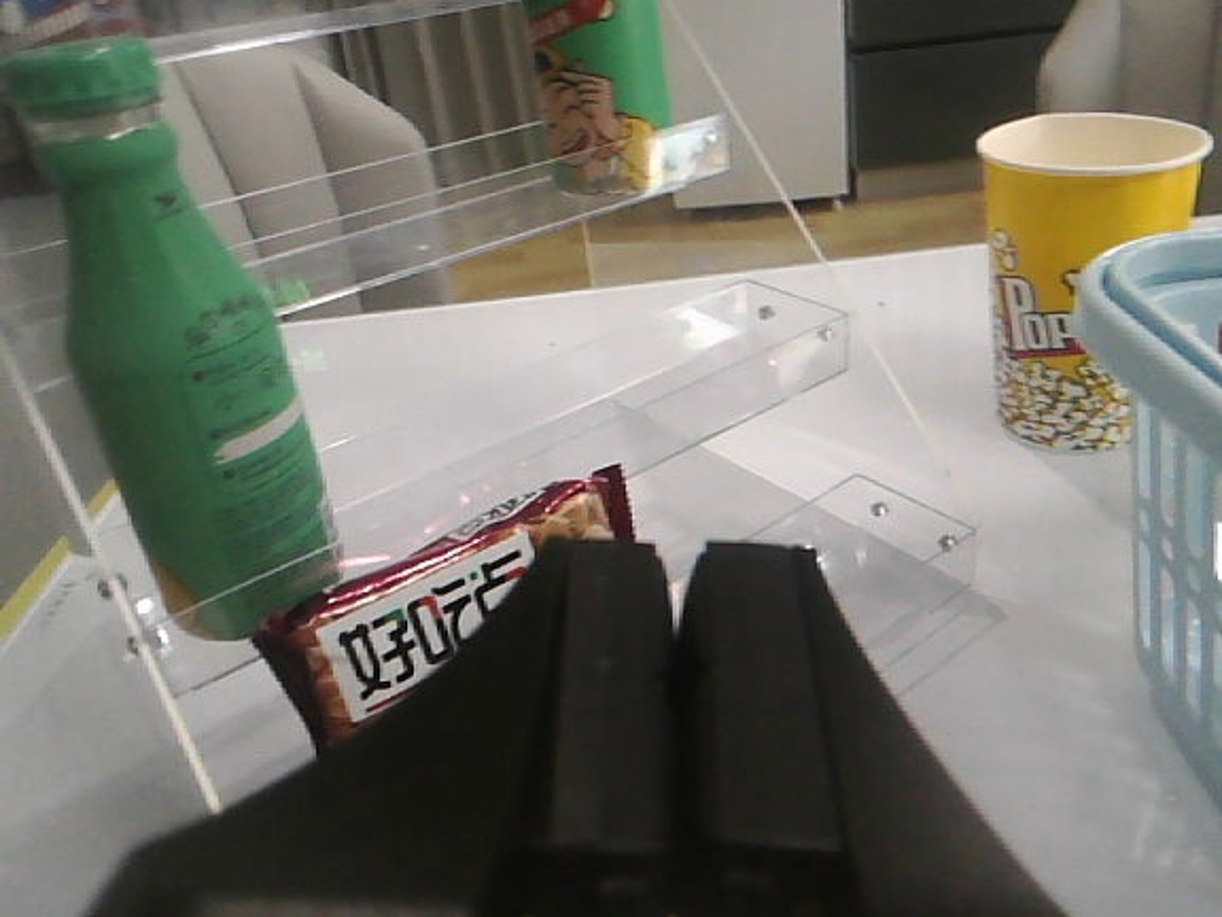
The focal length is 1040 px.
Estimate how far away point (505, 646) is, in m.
0.092
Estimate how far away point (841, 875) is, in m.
0.068
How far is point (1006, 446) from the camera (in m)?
0.641
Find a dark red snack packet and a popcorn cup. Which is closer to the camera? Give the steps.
Dark red snack packet: at (374, 633), depth: about 34.9 cm
Popcorn cup: at (1083, 183), depth: about 54.0 cm
Compare the depths: 34.9 < 54.0
Closer to the camera: dark red snack packet
